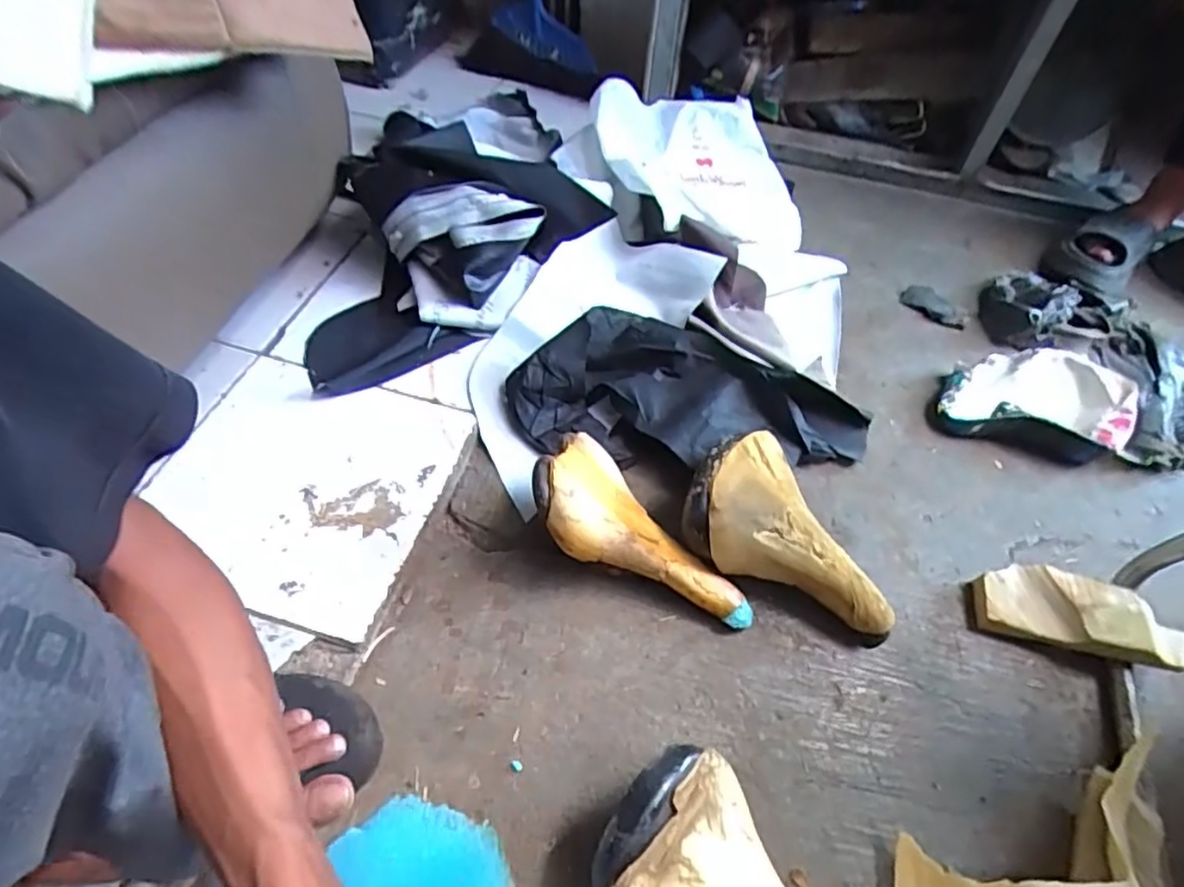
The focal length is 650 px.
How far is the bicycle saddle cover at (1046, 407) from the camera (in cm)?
83.0
